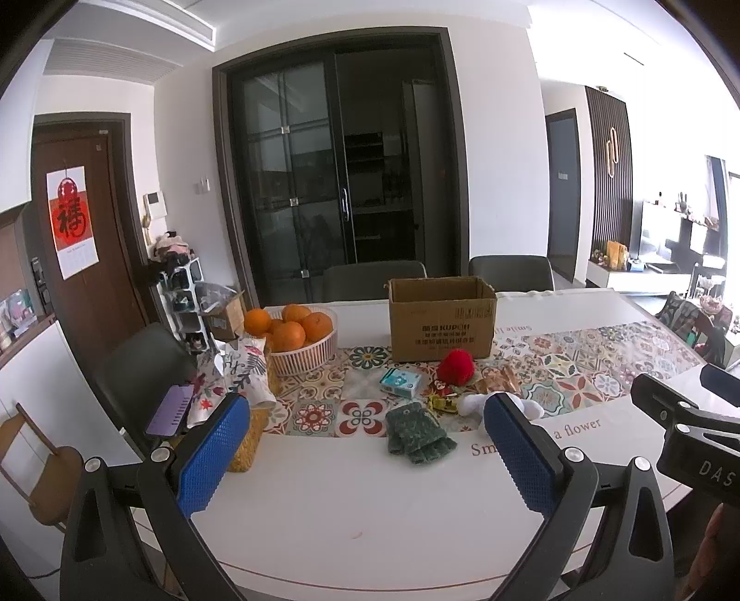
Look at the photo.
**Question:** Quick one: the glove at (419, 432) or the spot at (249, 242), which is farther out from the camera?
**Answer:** Looks like the spot at (249, 242).

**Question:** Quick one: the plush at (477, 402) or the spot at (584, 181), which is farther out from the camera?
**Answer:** Looks like the spot at (584, 181).

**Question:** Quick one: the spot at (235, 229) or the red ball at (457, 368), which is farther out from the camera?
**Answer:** Looks like the spot at (235, 229).

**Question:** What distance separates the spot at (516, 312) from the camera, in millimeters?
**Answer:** About 799 mm from the camera.

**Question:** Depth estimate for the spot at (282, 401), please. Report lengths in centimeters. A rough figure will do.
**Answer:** The depth is 56 cm.

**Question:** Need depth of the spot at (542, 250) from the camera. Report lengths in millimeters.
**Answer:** Roughly 1633 mm from the viewpoint.

